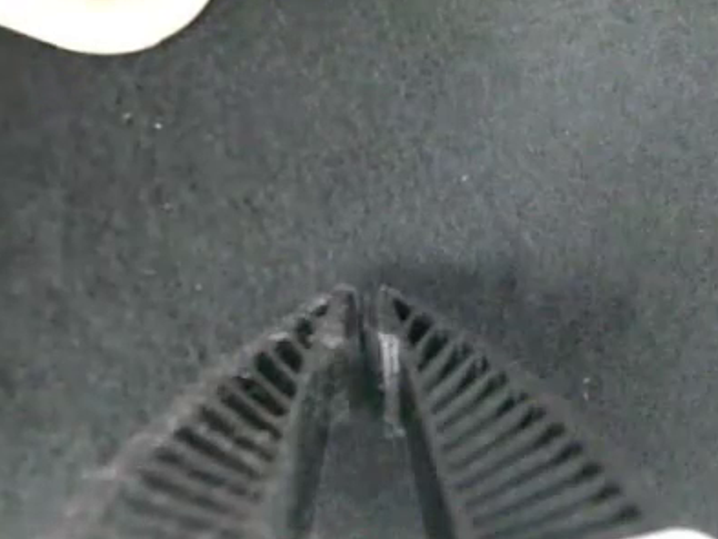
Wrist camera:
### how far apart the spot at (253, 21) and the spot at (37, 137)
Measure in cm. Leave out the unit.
3.7

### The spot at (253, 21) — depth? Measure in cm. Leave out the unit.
13.5

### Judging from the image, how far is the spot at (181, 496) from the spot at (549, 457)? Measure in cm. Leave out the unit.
3.9

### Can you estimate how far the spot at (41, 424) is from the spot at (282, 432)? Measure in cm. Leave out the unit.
4.9

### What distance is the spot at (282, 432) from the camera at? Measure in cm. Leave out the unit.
9.8

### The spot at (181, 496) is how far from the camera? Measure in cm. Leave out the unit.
9.0

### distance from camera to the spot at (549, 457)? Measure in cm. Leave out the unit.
9.1

